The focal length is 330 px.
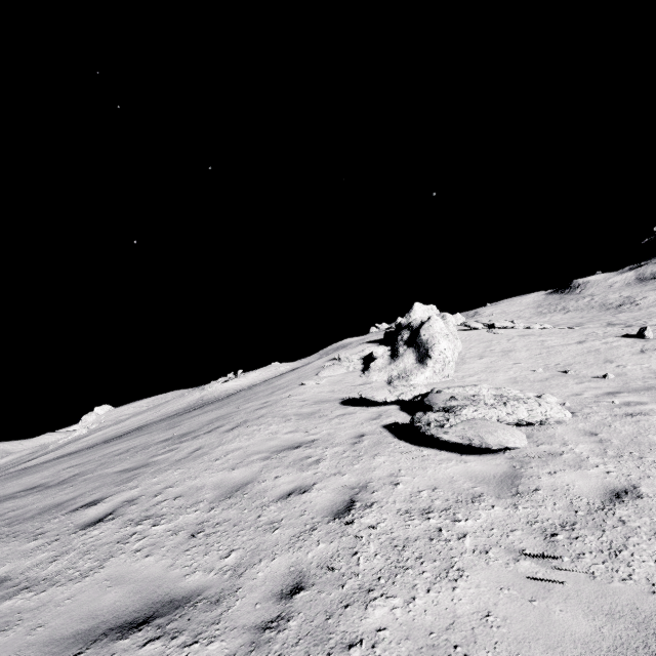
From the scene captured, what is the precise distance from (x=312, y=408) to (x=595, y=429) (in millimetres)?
6831

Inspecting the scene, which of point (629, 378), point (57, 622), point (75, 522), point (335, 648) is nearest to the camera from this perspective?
point (335, 648)

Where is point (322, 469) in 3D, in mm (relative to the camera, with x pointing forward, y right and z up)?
(5652, -97, -2446)

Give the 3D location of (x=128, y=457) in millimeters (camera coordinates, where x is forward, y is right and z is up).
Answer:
(9281, -5641, -3669)

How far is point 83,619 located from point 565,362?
1554cm

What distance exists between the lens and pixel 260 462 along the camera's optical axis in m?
6.39

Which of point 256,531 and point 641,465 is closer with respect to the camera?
point 256,531

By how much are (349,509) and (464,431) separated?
2444 mm

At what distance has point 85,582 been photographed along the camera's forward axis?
3.75m

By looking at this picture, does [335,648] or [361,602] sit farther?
[361,602]

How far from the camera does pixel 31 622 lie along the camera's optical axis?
10.5 ft

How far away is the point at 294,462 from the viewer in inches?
242

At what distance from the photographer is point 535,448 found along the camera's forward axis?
5.48 m

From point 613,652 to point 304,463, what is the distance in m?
4.56

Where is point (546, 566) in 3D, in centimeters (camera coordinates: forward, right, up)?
(287, 192, -209)

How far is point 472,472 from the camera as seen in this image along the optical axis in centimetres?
484

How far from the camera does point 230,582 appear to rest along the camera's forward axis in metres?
3.27

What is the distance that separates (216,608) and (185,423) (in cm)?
1082

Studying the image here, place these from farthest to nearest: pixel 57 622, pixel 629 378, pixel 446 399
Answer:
pixel 629 378
pixel 446 399
pixel 57 622

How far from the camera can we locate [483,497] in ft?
13.6

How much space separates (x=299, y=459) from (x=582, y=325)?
125 ft

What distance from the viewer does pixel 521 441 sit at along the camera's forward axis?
4.93m
